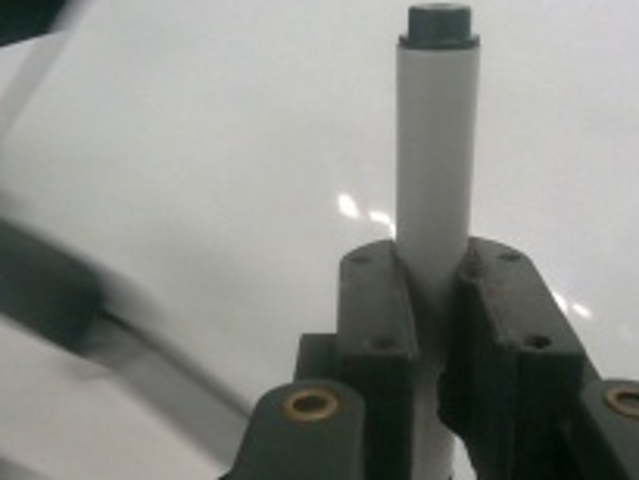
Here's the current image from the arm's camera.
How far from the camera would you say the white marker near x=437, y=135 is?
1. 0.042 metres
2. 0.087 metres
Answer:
2
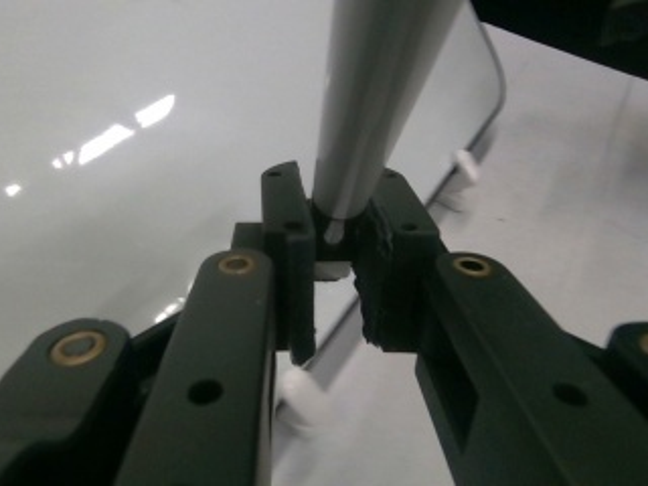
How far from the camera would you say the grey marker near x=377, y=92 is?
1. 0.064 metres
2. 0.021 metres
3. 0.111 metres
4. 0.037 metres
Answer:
1
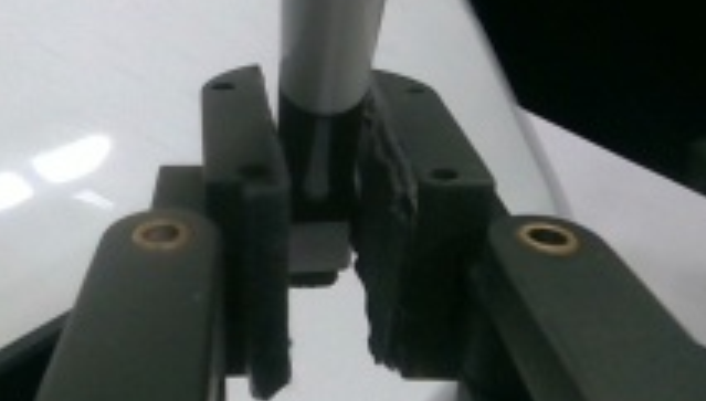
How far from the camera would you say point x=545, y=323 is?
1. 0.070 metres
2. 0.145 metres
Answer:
1
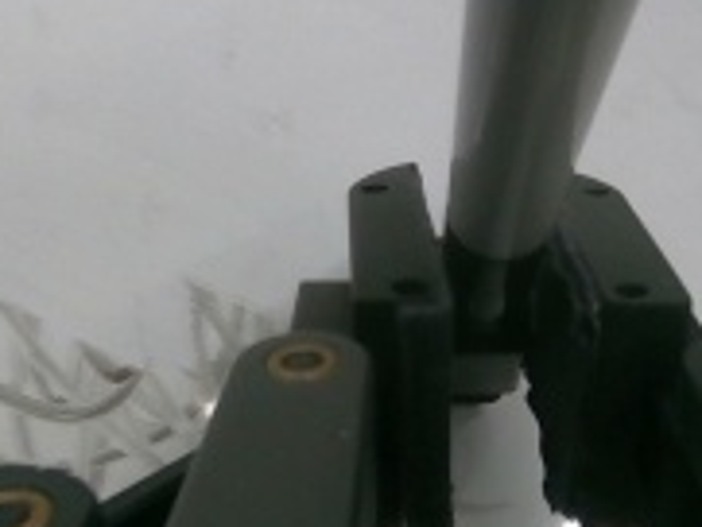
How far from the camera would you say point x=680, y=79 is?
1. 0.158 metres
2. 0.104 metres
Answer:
1
